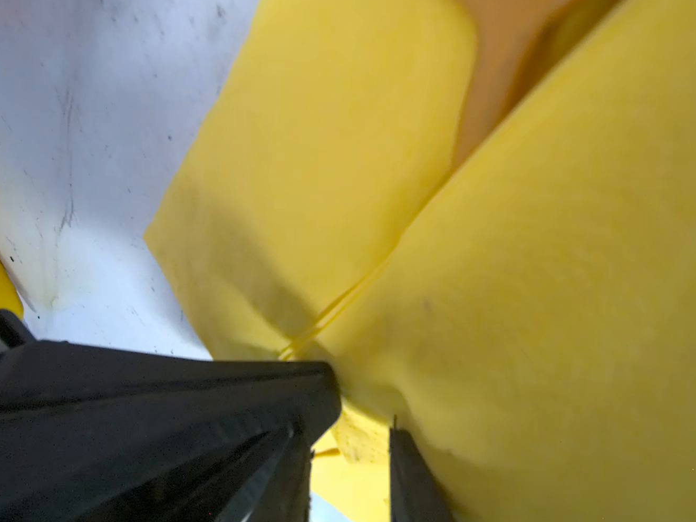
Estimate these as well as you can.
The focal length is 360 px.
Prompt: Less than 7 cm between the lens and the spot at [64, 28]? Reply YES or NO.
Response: NO

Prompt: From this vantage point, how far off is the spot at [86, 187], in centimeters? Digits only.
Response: 16.5

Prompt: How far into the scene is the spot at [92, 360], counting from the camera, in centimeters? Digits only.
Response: 8.9

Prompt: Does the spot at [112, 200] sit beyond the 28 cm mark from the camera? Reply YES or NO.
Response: NO

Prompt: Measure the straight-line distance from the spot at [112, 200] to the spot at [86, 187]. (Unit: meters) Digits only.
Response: 0.025

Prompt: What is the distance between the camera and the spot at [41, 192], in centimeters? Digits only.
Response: 21.1

